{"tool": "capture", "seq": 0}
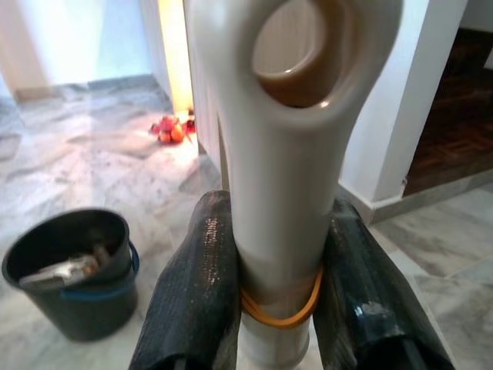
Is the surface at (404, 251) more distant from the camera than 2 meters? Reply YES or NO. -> NO
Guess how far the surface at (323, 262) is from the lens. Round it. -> The depth is 0.07 meters.
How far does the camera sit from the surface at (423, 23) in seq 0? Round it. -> Somewhere near 0.86 meters.
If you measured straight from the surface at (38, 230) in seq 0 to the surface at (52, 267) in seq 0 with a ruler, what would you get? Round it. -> Looks like 0.11 meters.
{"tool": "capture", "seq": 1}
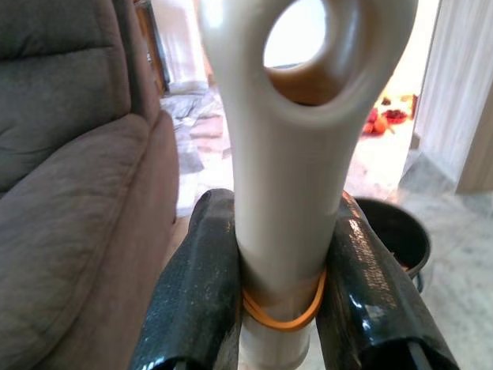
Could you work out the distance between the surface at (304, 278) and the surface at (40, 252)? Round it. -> Around 0.49 meters, point to point.
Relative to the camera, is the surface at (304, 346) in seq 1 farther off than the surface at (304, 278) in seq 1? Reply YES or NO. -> YES
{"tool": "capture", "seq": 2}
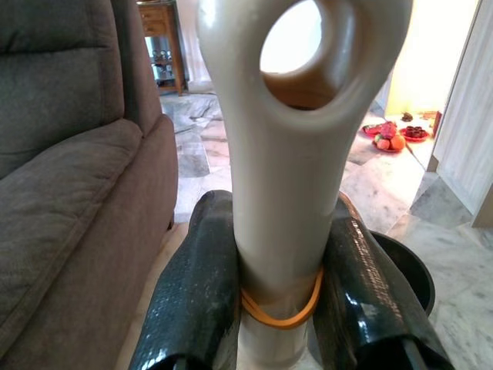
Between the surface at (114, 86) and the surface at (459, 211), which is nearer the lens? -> The surface at (114, 86).
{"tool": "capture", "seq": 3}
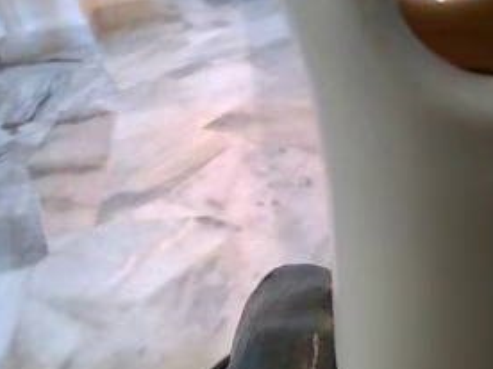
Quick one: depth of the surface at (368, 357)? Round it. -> It's roughly 0.06 meters from the lens.
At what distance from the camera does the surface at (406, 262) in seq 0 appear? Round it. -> It's roughly 1.08 meters from the lens.
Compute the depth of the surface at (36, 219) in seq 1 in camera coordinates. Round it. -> About 0.51 meters.
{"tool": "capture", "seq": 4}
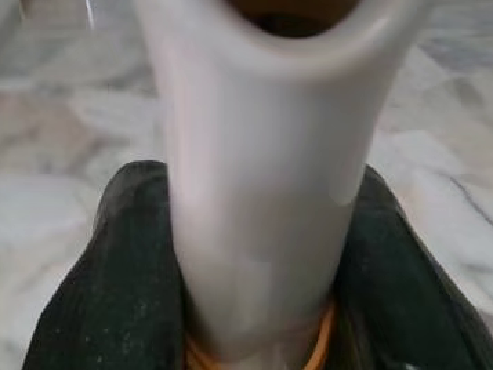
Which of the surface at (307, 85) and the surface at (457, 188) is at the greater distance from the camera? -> The surface at (457, 188) sits farther back.
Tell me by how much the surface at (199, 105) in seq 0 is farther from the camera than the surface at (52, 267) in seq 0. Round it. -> About 0.68 meters further away.
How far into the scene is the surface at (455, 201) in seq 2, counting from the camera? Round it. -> It's about 1.30 meters away.
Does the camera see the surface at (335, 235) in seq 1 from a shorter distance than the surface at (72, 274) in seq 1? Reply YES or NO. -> YES
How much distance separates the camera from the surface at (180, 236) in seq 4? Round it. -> About 0.06 meters.
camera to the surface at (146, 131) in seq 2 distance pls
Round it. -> The surface at (146, 131) in seq 2 sits about 0.92 meters away.
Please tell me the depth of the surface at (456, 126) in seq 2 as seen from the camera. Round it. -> I'd estimate 1.27 meters.
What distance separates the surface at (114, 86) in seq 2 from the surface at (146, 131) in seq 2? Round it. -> It's about 0.15 meters.
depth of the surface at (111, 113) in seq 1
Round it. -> I'd say 0.87 meters.
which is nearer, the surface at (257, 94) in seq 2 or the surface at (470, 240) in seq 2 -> the surface at (257, 94) in seq 2
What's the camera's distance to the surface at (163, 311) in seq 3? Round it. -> I'd say 1.35 meters.
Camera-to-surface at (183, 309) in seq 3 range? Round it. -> The camera is 1.34 meters from the surface at (183, 309) in seq 3.
